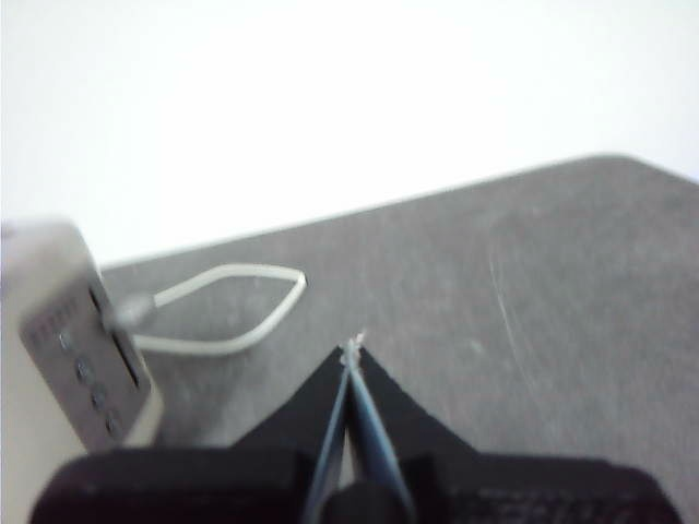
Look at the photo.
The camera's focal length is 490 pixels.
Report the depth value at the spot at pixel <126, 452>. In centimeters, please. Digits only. 5.7
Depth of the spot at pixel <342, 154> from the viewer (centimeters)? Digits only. 70.5
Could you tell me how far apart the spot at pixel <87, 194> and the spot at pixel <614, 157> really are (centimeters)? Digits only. 75.8
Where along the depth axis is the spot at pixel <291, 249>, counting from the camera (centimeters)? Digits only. 67.1
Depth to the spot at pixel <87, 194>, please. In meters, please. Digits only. 0.706
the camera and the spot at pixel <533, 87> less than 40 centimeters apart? No
